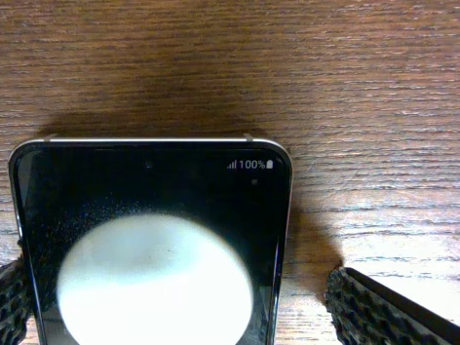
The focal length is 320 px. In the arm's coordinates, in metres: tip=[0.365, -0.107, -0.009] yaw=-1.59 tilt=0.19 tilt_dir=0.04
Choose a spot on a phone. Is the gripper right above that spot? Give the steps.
Phone: pixel (151, 190)
Spot straight below the gripper: (185, 282)
Offset right in the picture: about -0.009 m
Offset up in the picture: about 0.032 m
Picture right, in the arm's axes = (cos(yaw), sin(yaw)) = (cos(-1.59), sin(-1.59)) = (-0.019, -1.000)
Picture up, in the arm's axes = (-sin(yaw), cos(yaw)) = (1.000, -0.019)
Move = offset right * picture right + offset up * picture up = -0.009 * (-0.019, -1.000) + 0.032 * (1.000, -0.019) = (0.032, 0.008) m
New position = tip + move = (0.365, -0.107) + (0.032, 0.008) = (0.397, -0.099) m
Distance to move = sqrt(0.032^2 + 0.008^2) = 0.033 m
Lined up (within 0.02 m)? 0.033 >= 0.02, so no
